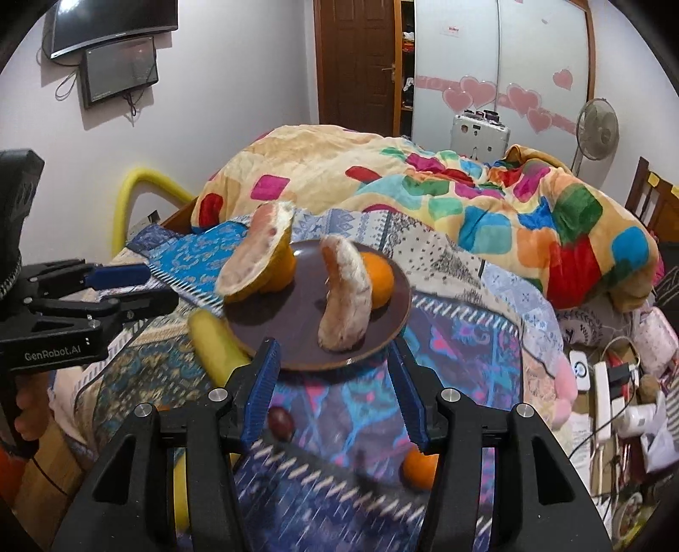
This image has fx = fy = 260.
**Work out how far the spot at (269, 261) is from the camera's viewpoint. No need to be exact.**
Around 9 inches

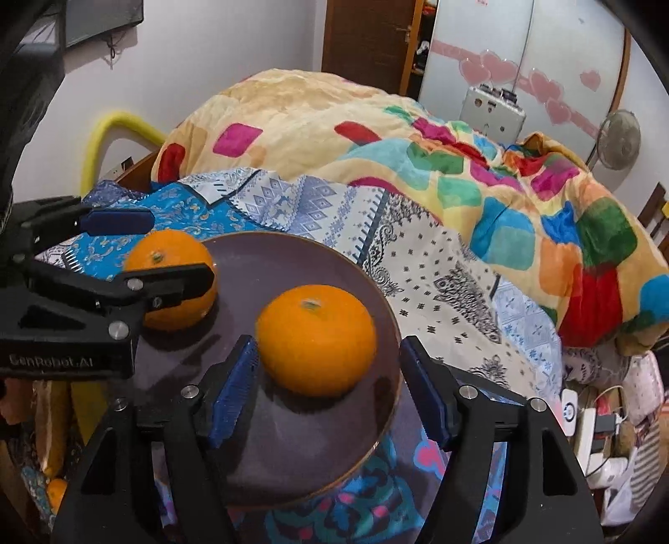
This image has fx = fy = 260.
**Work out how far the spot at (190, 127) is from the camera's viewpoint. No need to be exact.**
Around 19 inches

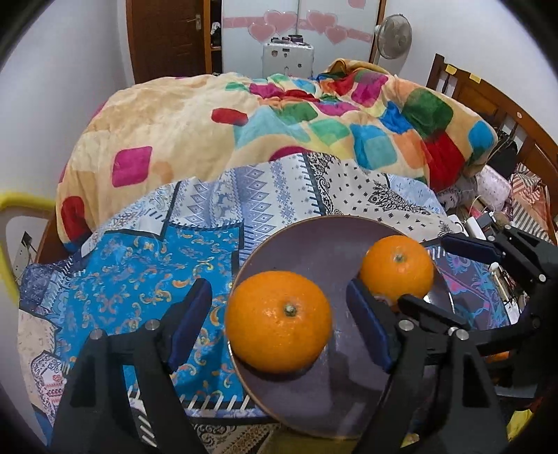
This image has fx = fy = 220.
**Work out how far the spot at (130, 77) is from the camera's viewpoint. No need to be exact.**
Around 58 inches

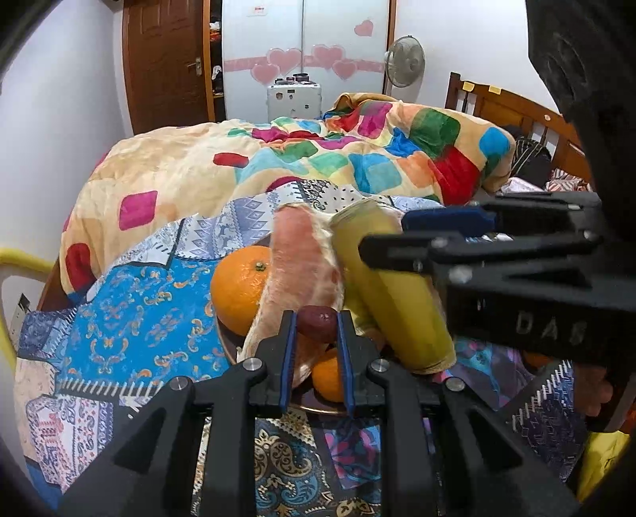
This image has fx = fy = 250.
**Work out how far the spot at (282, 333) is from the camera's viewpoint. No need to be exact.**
Around 4 inches

